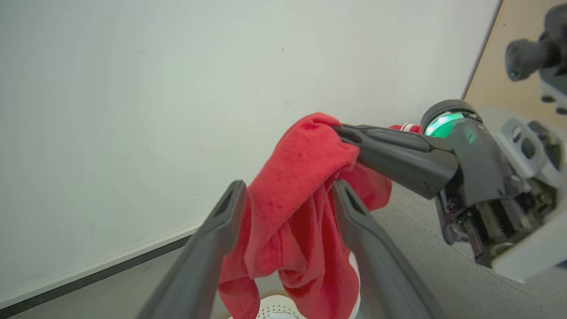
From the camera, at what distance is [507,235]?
4.00 inches

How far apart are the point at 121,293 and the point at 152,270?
9.7 cm

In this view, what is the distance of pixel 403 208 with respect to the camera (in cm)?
48.3

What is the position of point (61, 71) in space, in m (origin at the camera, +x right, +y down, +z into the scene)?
(-0.447, -0.196, 0.410)

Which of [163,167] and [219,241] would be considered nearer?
[219,241]

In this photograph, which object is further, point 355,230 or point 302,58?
point 302,58

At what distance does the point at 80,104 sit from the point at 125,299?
1.806 feet

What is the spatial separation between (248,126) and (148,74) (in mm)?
290

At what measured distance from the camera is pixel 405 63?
2.974ft

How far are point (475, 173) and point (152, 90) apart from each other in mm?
604

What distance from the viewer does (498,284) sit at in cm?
34.5

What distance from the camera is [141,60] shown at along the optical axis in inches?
18.49

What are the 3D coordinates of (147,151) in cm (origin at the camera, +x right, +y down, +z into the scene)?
(-36.0, -4.6, 56.5)

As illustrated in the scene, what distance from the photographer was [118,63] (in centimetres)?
45.1

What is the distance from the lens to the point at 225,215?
0.085 m

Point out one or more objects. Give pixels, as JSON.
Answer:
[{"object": "hanging cloth", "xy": [292, 208]}]

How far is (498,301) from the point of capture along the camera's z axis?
1.113 feet

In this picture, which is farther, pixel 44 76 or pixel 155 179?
pixel 155 179
